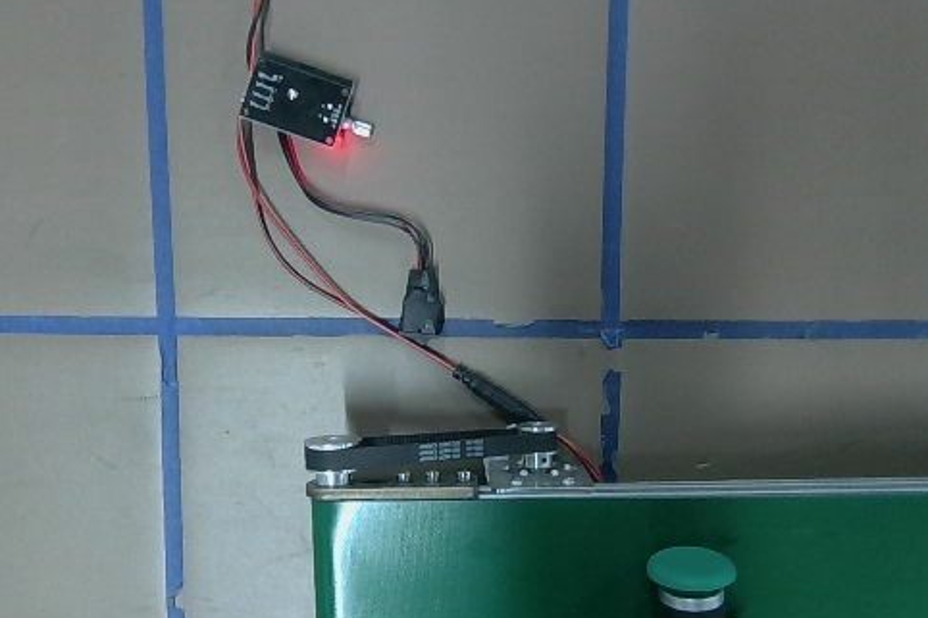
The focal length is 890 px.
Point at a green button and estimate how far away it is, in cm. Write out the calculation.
Pixel: (684, 568)
Endpoints: (647, 569), (734, 569)
Size in pixels = 734 - 647 = 87 px
Actual size ≈ 3.9 cm
Distance = focal length · actual size / size in pixels = 890 · 3.9 / 87 = 39.9 cm
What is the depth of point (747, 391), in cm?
48.1
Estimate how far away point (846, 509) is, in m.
0.409
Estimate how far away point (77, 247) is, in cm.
48.1
